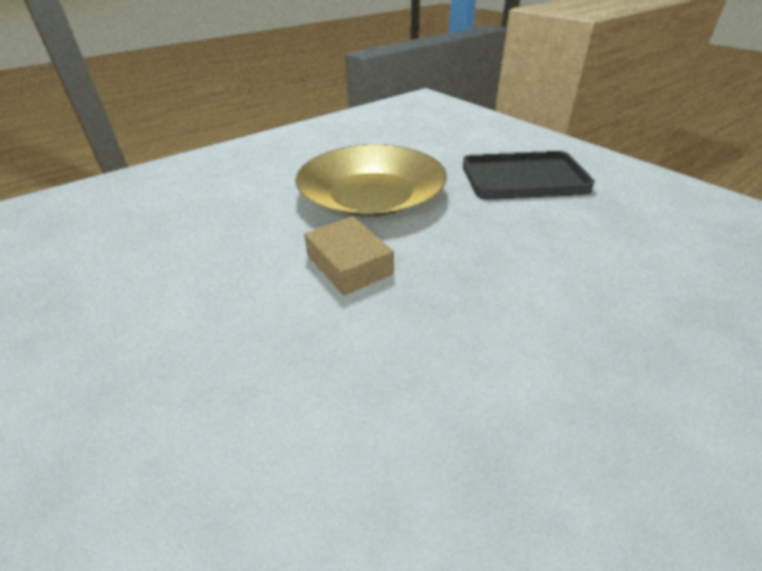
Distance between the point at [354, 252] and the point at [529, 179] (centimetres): 24.9
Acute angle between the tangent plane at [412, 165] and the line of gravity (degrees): 58
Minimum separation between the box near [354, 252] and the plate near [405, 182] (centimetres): 0.9
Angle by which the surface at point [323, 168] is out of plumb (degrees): 58
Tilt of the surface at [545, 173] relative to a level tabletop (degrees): 0
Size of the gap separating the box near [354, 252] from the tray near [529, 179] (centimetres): 14.7
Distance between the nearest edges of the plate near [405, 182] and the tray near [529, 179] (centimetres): 3.2
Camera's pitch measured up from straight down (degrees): 50
